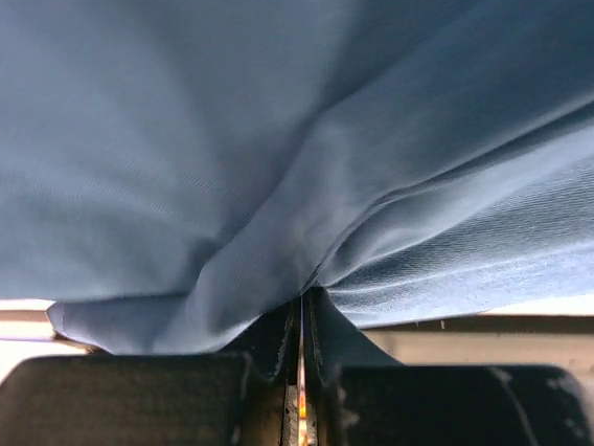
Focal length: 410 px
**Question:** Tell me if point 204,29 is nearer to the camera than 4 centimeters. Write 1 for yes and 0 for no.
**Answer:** 0

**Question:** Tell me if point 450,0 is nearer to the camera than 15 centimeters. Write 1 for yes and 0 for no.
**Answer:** 1

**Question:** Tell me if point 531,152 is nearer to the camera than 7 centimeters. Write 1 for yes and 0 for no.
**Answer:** 0

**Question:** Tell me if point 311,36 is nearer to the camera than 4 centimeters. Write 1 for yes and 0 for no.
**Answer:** 0

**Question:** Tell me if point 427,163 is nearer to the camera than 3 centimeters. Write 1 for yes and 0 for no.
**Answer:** 0

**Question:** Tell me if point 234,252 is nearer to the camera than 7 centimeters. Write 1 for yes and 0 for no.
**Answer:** 0

